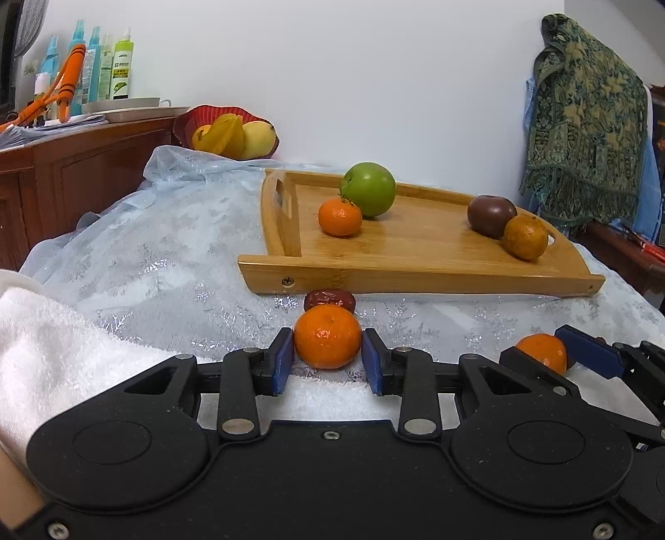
| point-to-point distance the wooden tray at [415, 266]–the shiny blue cloth at [166, 249] | 8 inches |
| deeper object, the green apple at [368, 189] vs the point at [120, 469] | the green apple at [368, 189] |
| closer: the shiny blue cloth at [166, 249] or the point at [192, 218] | the shiny blue cloth at [166, 249] |
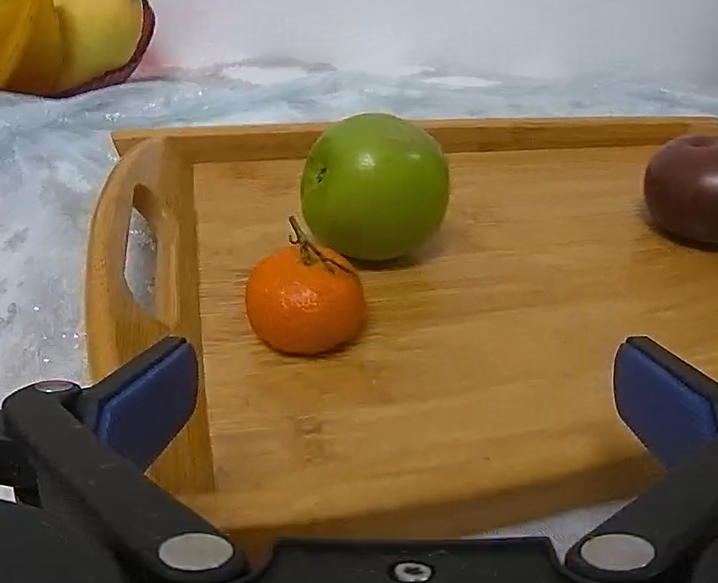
| point-to-point distance the point at [365, 319]–the green apple at [374, 187] | 2 inches |
| closer: the dark purple fruit at [706, 187] or the point at [432, 546] | the point at [432, 546] |
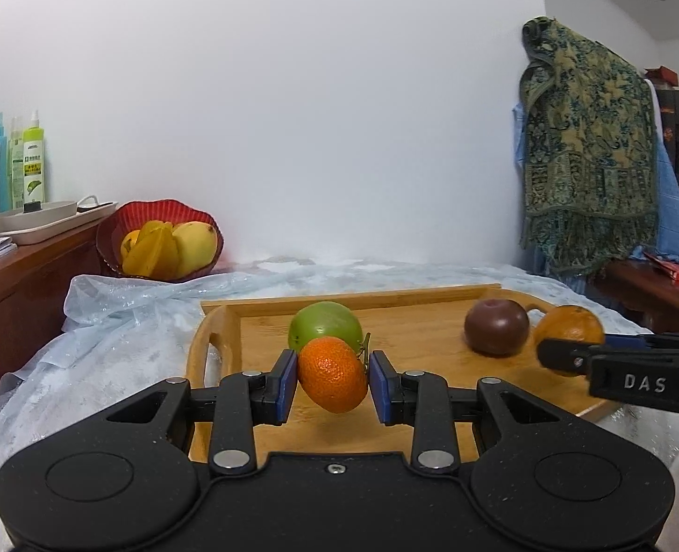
| point-to-point distance the point at [47, 260]–the green apple at [326, 323] | 15 inches |
| closer: the point at [135, 12] or the dark purple fruit at [496, 325] | the dark purple fruit at [496, 325] |
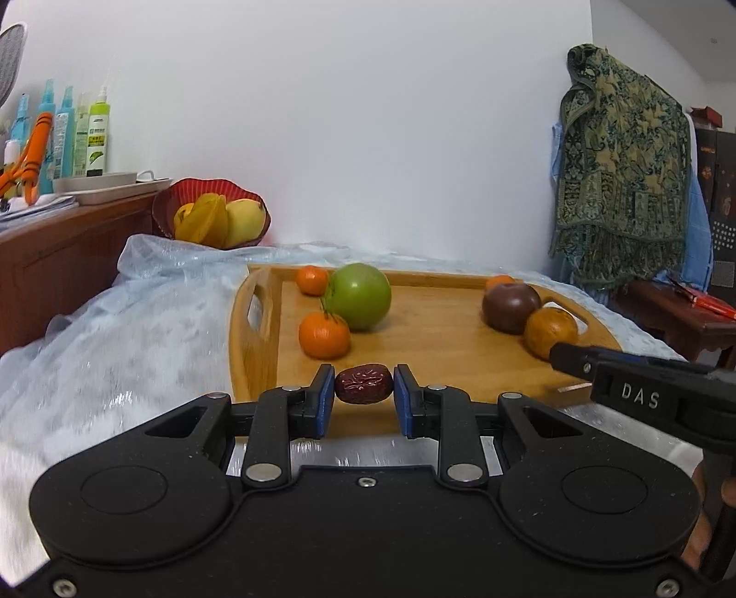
| point-to-point distance the dark purple-brown round fruit at [511, 307]–the wrinkled dark red jujube at [364, 390] | 9 inches |
| closer: the wrinkled dark red jujube at [364, 390] or the round green apple at [360, 296] | the wrinkled dark red jujube |
